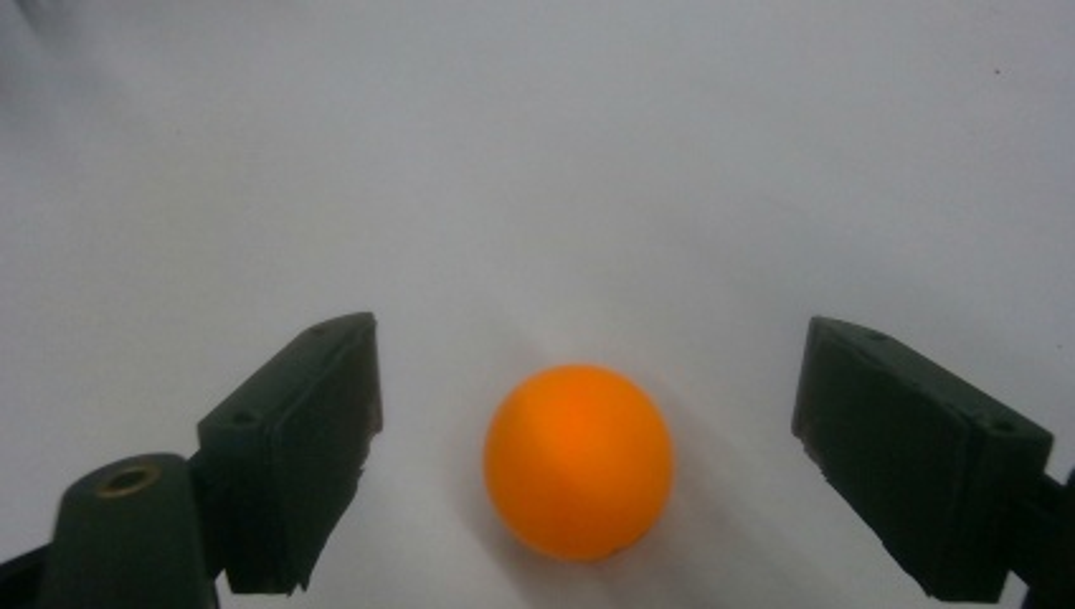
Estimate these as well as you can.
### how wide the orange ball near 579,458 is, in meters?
around 0.040 meters

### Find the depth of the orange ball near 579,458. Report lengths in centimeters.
around 11.1 centimeters

